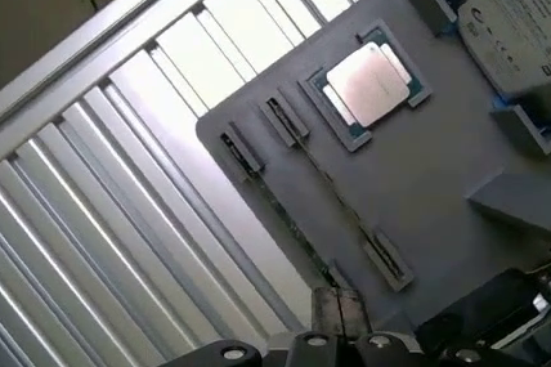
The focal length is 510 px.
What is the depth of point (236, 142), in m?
0.306
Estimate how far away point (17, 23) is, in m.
1.193
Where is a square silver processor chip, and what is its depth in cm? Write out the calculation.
Position in the image: (368, 83)
Opposite edges: (335, 107), (400, 61)
Size in pixels = √((400 - 335)² + (107 - 61)²) = 80 px
Real size ≈ 4.9 cm
Depth = focal length × real size / size in pixels = 510 × 4.9 / 80 = 31.2 cm
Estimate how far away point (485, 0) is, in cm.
26.2
